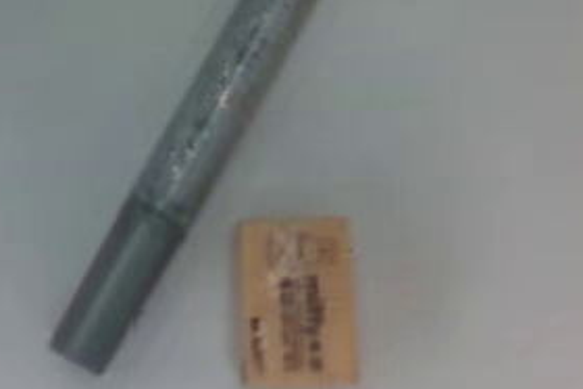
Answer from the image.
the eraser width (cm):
2.2
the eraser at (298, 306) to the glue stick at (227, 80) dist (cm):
5.0
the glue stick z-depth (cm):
26.3
